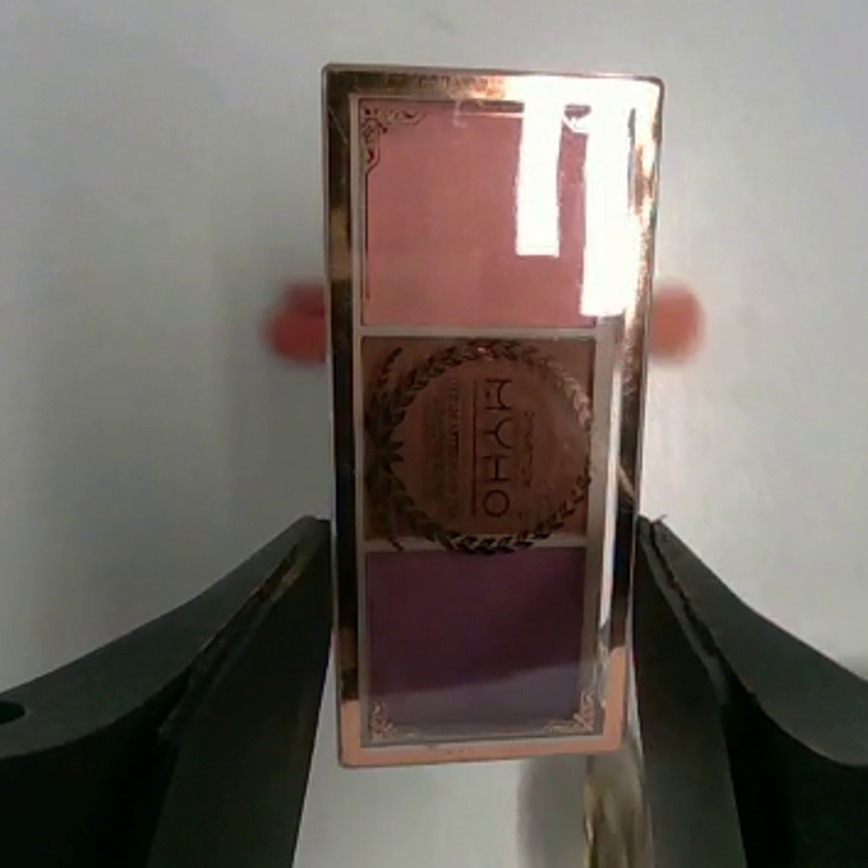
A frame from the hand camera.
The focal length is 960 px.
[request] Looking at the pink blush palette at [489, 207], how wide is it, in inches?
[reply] ~1.7 in
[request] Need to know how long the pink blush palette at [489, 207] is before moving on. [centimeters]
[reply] ~9.8 cm
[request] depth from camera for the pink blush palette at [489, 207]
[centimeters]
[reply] ~13.1 cm
